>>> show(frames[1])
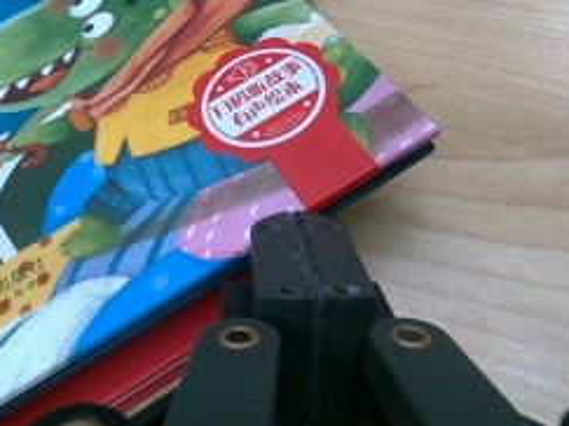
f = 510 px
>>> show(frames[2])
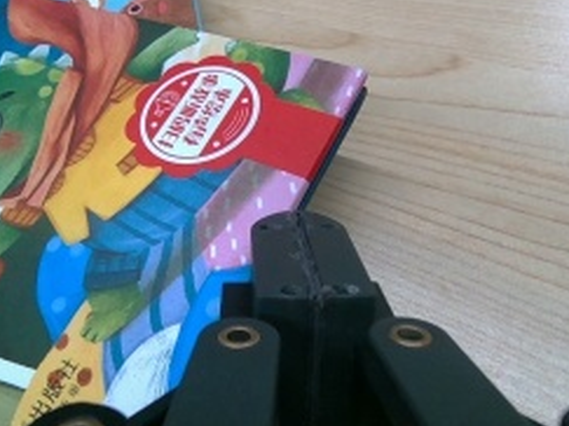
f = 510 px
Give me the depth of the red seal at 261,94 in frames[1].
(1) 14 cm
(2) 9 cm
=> 1
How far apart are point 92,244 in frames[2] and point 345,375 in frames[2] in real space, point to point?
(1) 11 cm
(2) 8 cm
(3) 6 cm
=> 3
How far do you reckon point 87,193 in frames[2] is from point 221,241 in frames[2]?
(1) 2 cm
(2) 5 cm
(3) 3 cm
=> 3
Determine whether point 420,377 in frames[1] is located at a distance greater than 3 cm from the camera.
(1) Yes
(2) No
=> 1
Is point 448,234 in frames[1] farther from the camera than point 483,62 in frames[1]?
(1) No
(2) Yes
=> 1
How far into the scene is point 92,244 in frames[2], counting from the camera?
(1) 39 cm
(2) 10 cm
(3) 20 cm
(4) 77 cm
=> 2
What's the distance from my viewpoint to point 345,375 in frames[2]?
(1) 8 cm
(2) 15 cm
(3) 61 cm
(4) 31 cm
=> 1
